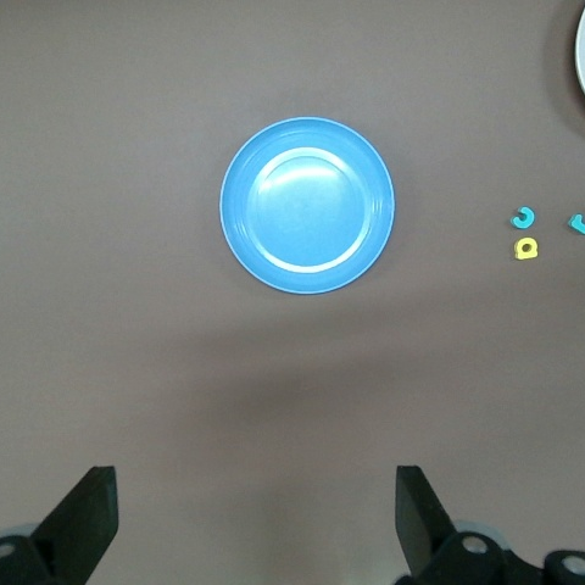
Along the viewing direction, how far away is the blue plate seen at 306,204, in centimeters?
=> about 55.3 cm
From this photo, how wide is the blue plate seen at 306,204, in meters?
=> about 0.199 m
